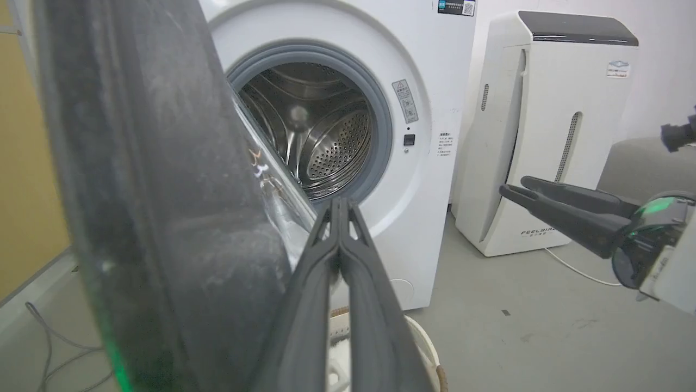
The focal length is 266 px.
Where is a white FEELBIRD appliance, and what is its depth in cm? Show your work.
Location: (543, 136)
Edges: (472, 119), (609, 151)
Apparent size = √((609 − 472)² + (151 − 119)²) = 141 px
Real size ≈ 40.9 cm
Distance from the camera = focal length × real size ÷ apparent size = 266 × 40.9 ÷ 141 = 77.2 cm
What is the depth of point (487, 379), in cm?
55.1
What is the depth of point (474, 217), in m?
0.935
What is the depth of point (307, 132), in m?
0.844
